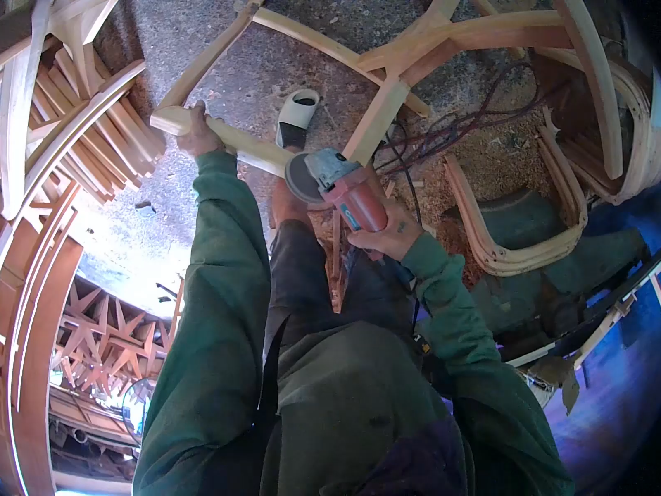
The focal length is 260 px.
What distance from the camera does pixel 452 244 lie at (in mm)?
1133

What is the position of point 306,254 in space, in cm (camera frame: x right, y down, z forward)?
(-5.6, 1.5, 58.1)

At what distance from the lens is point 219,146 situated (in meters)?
0.354

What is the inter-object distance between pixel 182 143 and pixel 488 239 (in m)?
0.943

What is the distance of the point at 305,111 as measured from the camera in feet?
2.506

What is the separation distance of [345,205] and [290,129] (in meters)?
0.578

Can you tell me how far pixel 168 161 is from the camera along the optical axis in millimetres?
895

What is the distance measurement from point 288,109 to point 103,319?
2692 mm

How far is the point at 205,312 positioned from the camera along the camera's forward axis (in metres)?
0.251

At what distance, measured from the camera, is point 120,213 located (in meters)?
1.085

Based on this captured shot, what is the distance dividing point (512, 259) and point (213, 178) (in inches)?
36.78

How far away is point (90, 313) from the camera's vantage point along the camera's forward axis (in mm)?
1769

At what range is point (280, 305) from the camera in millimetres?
512

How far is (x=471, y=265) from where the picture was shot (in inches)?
41.63

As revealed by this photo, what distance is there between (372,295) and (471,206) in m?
0.572

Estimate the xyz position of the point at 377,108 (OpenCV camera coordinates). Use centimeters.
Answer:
(9.9, -27.3, 44.5)

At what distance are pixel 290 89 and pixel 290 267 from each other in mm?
595

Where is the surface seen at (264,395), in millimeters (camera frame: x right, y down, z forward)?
(-75, 180, 263)
